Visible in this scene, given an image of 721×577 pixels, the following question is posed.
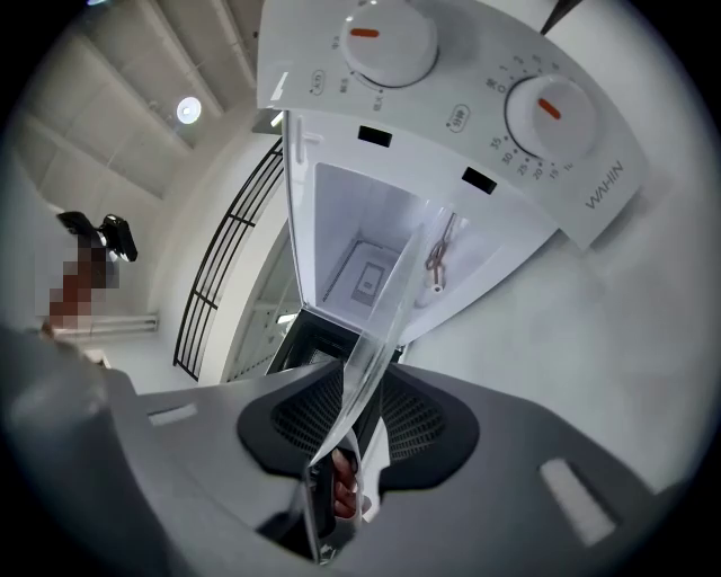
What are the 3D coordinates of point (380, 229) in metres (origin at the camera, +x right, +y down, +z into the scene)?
(0.048, -0.152, 0.444)

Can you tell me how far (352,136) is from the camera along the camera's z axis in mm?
92

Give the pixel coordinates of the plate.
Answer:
(372, 351)

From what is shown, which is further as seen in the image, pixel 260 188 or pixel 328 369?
pixel 260 188

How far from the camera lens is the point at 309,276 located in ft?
0.81

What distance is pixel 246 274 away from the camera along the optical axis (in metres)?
2.31

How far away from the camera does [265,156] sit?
8.603 ft

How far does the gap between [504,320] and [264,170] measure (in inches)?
154.02

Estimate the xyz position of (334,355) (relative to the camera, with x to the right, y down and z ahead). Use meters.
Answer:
(-0.059, 0.145, 0.336)

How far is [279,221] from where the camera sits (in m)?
2.42

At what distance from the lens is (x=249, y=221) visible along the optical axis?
2574 millimetres

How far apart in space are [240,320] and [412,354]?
107.81 inches

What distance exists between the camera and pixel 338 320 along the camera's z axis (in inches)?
13.42

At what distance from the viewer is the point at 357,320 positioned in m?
0.35

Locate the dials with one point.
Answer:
(403, 47)

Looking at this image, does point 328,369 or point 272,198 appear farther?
point 272,198

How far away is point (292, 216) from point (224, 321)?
292.8cm

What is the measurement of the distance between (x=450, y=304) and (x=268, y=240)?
9.129 ft

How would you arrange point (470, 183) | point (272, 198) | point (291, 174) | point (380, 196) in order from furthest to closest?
1. point (272, 198)
2. point (380, 196)
3. point (291, 174)
4. point (470, 183)
